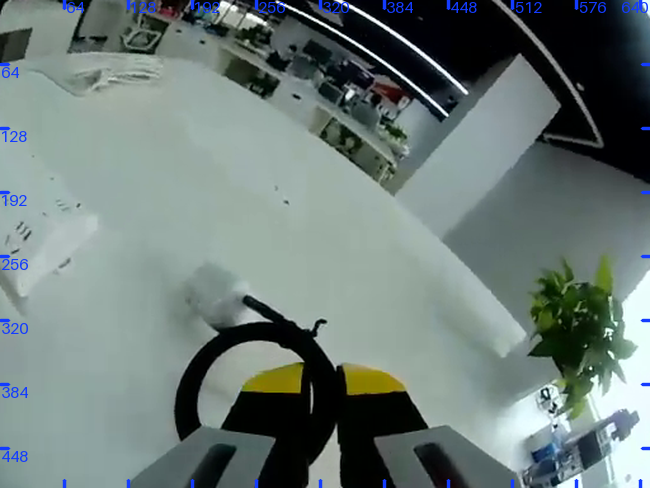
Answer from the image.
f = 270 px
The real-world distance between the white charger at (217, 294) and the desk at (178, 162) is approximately 0.23 meters.
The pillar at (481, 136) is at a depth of 2.31 meters.
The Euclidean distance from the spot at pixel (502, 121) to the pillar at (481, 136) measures 0.33 meters.
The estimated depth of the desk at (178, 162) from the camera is 0.30 meters.
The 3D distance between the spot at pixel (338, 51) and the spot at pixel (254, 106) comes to 4.79 meters.
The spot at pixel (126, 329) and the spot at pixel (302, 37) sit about 5.65 meters from each other.
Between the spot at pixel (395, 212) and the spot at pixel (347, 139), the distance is 3.31 meters.
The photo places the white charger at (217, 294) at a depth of 0.16 meters.
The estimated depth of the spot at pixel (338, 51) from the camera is 4.21 meters.
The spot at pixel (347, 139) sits 3.76 meters from the camera.
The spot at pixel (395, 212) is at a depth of 0.79 meters.
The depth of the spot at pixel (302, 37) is 4.06 meters.
